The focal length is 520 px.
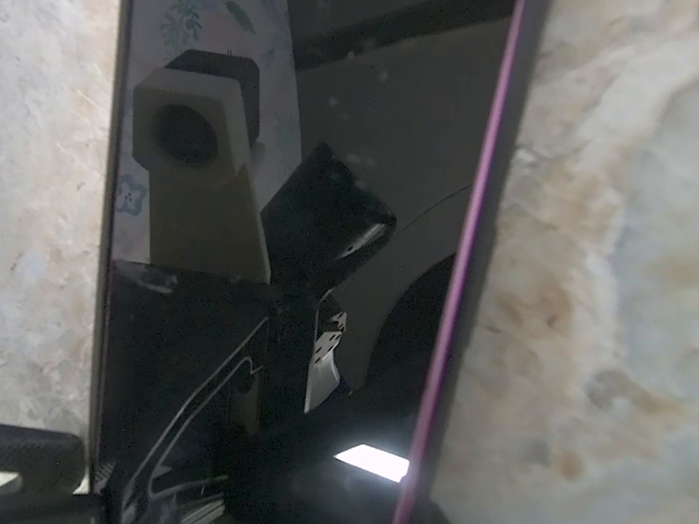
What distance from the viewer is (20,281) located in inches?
5.25

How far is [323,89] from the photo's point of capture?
8.7 centimetres

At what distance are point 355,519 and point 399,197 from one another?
0.06 meters

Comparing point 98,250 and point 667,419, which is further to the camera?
point 98,250

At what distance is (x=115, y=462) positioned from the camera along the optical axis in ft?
0.38

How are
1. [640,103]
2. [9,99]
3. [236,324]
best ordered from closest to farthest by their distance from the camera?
[640,103]
[236,324]
[9,99]

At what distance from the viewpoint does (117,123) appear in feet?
0.34

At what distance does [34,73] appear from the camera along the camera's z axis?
11.6 cm

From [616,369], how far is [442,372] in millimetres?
25

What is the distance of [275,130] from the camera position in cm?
9.1

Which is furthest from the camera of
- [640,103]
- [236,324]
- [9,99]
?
[9,99]

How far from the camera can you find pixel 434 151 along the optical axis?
0.08m

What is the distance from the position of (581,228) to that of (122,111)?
3.38 inches

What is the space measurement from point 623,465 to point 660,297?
0.03 metres

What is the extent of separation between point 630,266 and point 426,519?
1.92 inches

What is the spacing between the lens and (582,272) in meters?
0.08

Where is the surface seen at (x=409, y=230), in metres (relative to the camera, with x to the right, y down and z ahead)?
(0.009, -0.005, 0.086)

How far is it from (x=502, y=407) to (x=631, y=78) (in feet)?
0.17

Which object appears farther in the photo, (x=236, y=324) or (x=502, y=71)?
(x=236, y=324)

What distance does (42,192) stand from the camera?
123mm

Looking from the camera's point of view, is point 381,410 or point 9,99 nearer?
point 381,410

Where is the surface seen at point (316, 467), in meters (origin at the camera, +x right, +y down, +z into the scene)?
(-0.007, 0.036, 0.098)

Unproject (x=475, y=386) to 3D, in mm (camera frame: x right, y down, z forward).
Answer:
(21, 20, 92)
